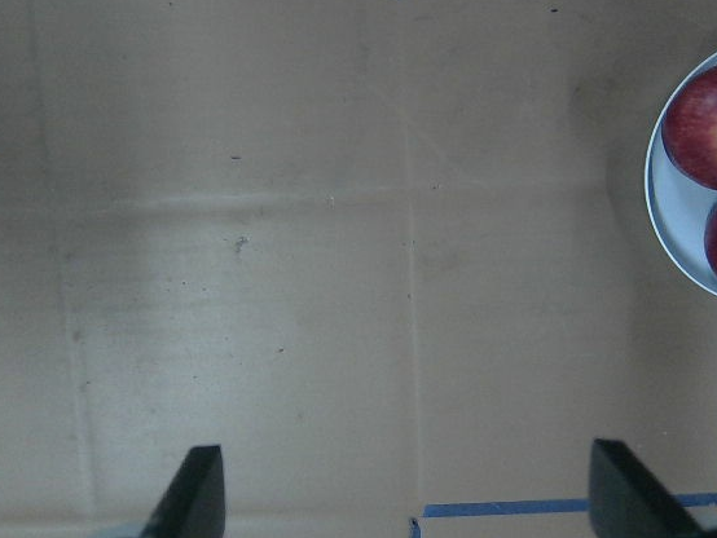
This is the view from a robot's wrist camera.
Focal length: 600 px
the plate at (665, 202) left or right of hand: right
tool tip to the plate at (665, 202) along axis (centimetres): 25.0
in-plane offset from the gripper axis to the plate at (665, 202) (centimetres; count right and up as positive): 19.5, 6.1
